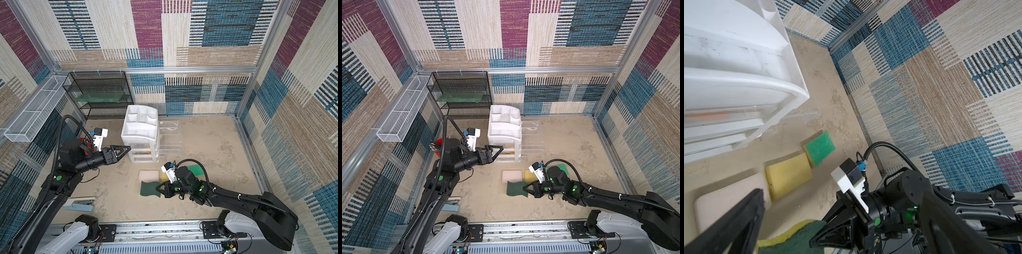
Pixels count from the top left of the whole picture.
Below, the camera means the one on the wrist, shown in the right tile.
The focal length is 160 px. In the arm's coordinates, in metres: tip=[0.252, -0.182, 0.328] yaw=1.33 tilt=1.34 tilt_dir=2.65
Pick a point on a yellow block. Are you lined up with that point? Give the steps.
Yellow block: at (787, 175)
Going straight down, the gripper lands at: (697, 242)
Offset right in the image ~ 0.115 m
Offset up in the image ~ 0.129 m
Image right, in the arm's axes = (cos(yaw), sin(yaw)) = (cos(1.33), sin(1.33)) = (0.238, 0.971)
Image up, in the arm's axes = (-sin(yaw), cos(yaw)) = (-0.971, 0.238)
Move = offset right * image right + offset up * image up = 0.115 * (0.238, 0.971) + 0.129 * (-0.971, 0.238) = (-0.098, 0.142) m
Target = tip + move = (0.252, -0.182) + (-0.098, 0.142) = (0.154, -0.040) m
Distance to move = sqrt((-0.098)**2 + 0.142**2) = 0.173 m
Lined up (within 0.02 m)? 0.173 >= 0.02, so no
